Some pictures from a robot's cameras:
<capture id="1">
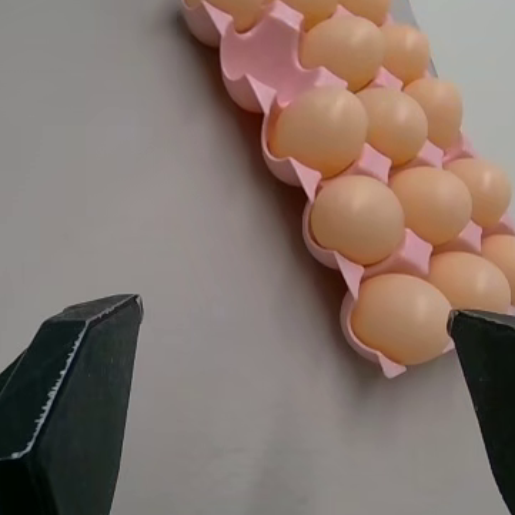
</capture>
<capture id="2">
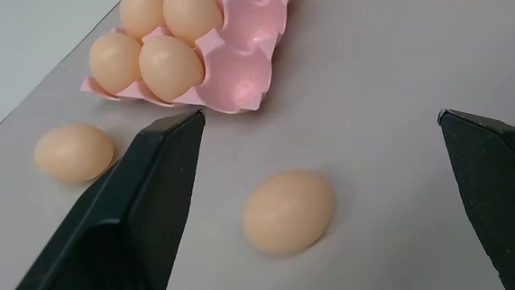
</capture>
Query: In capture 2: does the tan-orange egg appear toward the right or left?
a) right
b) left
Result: b
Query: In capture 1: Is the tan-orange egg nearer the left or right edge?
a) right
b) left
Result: a
